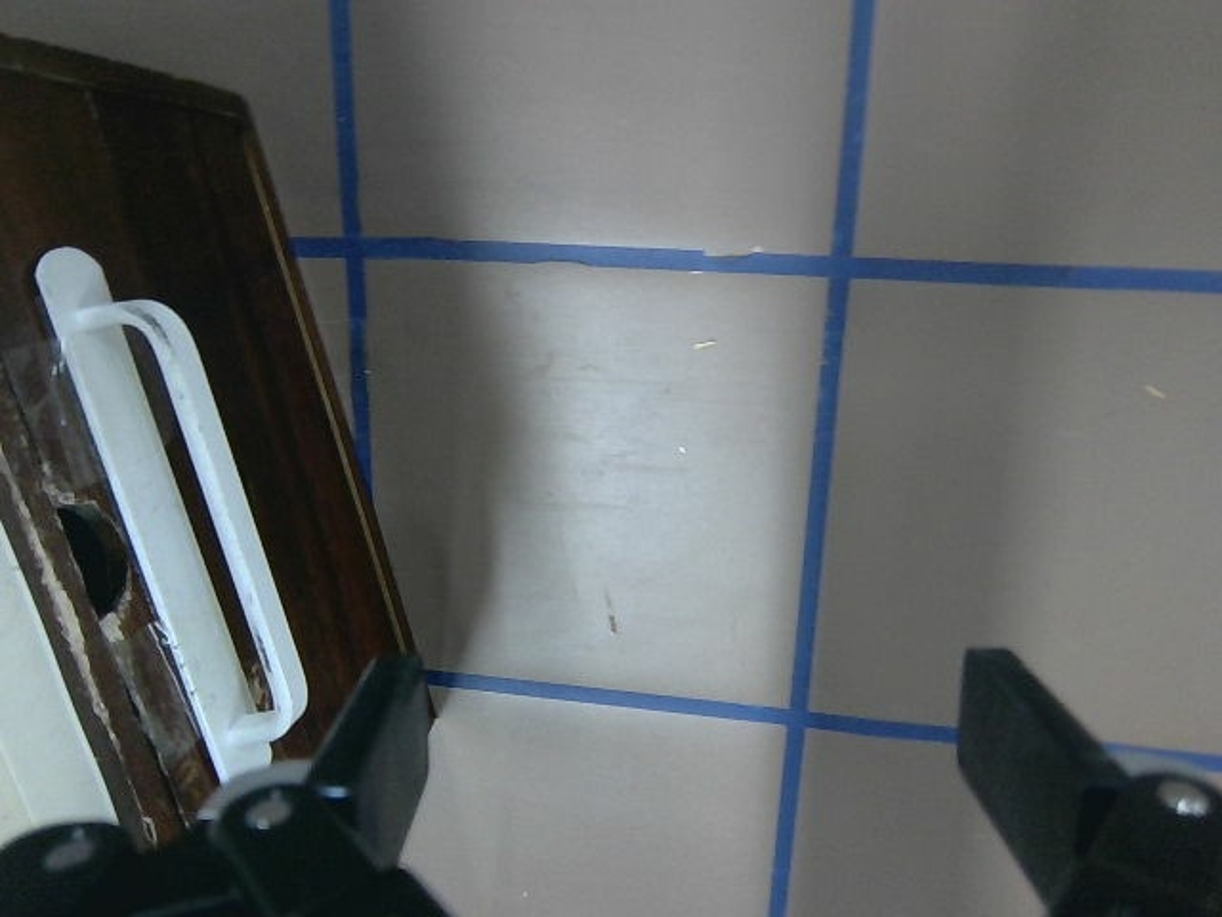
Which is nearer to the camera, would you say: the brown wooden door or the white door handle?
white door handle
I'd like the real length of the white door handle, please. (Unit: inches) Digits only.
7.1
